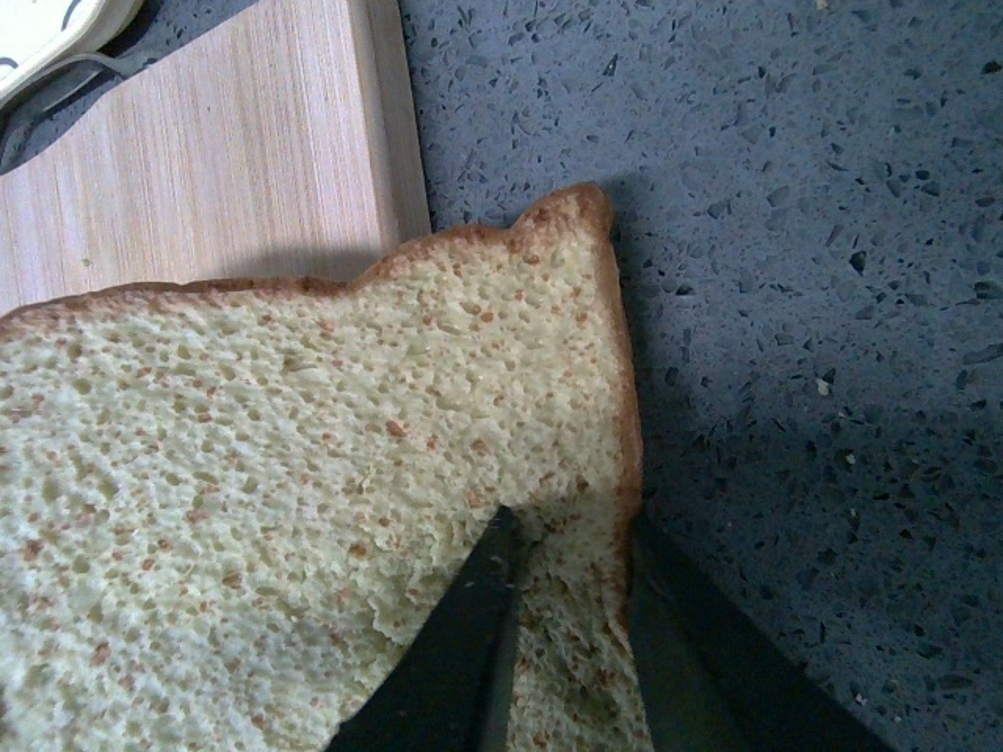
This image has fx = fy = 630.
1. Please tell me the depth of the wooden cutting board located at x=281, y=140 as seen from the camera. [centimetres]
approximately 12.5 centimetres
